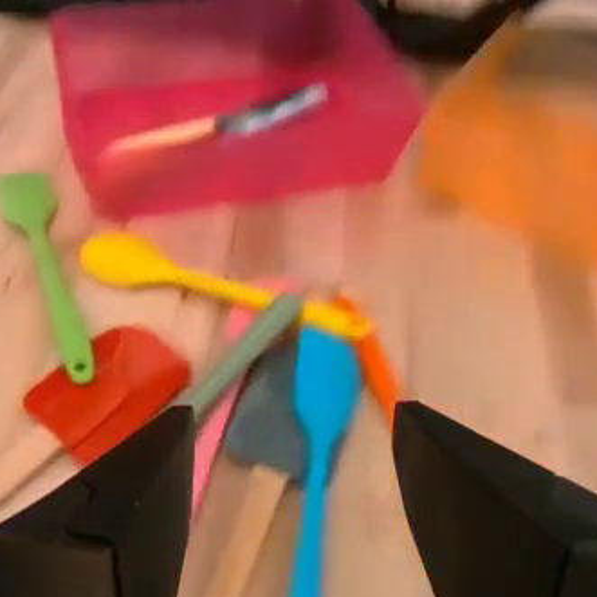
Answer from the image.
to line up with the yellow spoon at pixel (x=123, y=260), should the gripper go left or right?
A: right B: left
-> B
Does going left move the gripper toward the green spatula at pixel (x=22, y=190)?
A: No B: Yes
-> B
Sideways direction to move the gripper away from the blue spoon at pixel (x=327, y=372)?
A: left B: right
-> A
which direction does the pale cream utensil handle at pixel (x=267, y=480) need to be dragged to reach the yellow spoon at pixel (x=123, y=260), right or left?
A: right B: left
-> B
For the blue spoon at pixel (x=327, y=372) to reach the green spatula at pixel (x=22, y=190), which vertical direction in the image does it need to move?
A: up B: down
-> A
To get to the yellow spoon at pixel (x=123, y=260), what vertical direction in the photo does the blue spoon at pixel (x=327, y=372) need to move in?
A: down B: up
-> B
